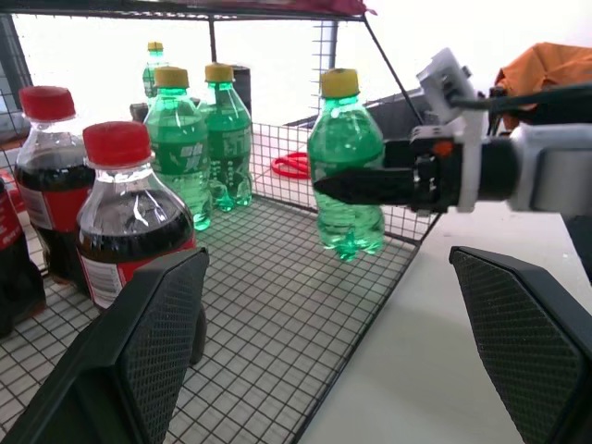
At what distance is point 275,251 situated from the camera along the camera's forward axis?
0.367 meters

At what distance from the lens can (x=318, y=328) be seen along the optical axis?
0.277 metres

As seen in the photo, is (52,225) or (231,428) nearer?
(231,428)

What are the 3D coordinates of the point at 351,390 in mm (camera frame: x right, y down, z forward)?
(36, 107, 232)

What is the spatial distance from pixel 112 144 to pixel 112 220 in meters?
0.038

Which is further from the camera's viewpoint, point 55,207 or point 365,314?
point 365,314

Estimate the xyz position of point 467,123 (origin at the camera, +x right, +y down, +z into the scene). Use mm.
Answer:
(112, -65, 237)

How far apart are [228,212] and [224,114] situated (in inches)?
4.53

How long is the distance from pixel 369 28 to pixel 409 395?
0.297m

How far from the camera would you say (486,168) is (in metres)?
0.242

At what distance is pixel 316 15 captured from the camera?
0.857ft

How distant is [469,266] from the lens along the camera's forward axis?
0.094m

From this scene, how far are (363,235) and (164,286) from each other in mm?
255

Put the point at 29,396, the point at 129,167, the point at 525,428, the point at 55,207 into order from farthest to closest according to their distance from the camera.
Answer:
the point at 55,207 → the point at 29,396 → the point at 129,167 → the point at 525,428

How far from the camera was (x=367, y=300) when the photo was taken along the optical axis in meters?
0.308

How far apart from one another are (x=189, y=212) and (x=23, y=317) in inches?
6.24

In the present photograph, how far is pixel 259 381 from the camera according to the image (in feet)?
0.769

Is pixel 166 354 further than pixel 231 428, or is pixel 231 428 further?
pixel 231 428

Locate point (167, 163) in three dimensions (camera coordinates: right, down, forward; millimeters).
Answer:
(-117, -55, 335)

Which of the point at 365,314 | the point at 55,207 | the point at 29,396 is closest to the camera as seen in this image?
the point at 29,396

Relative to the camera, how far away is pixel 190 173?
344 millimetres

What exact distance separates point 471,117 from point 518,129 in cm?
3.9

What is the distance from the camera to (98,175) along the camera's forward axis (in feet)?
0.601
